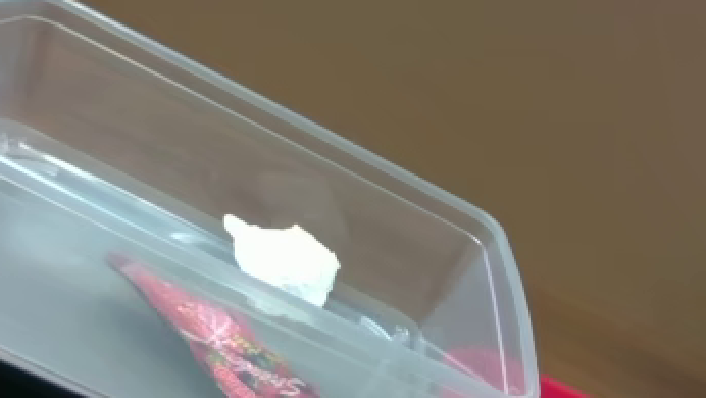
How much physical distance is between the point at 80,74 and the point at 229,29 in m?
0.201

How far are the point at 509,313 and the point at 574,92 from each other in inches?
12.70

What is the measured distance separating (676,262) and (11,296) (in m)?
0.589

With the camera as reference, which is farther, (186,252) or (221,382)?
(221,382)

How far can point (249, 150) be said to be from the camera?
412mm

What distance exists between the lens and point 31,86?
1.327ft

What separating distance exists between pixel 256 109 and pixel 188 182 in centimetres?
6.8

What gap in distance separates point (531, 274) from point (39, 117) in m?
0.458

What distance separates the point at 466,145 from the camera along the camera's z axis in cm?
60.8

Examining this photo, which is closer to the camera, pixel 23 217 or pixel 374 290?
pixel 23 217

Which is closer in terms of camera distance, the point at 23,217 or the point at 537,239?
the point at 23,217

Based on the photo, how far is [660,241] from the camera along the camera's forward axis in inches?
24.92

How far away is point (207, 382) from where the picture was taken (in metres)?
0.275

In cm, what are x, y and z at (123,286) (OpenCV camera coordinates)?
(-9.1, 3.5, 26.0)

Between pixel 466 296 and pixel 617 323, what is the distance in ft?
1.081

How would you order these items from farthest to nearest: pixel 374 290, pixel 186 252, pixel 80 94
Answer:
pixel 374 290
pixel 80 94
pixel 186 252

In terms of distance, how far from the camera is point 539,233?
637 mm

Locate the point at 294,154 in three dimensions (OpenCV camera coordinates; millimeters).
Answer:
(-36, -27, 410)

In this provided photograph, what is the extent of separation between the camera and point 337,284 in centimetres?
44.1

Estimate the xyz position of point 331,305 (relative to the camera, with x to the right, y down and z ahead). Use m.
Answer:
(-0.014, 0.070, 0.430)

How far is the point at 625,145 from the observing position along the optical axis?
598 mm

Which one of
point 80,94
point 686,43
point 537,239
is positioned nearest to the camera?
point 80,94

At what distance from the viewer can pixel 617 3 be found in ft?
1.813
